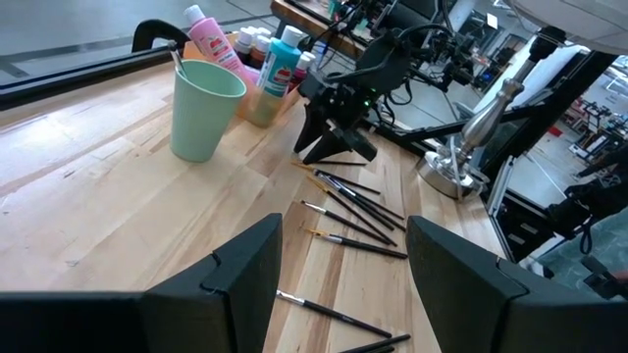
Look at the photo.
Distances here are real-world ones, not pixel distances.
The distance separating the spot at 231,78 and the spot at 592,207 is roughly 904 mm.
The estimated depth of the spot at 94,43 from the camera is 2189 mm.
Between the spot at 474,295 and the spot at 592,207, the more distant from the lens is the spot at 592,207.
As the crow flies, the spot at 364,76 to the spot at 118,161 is 315 mm.
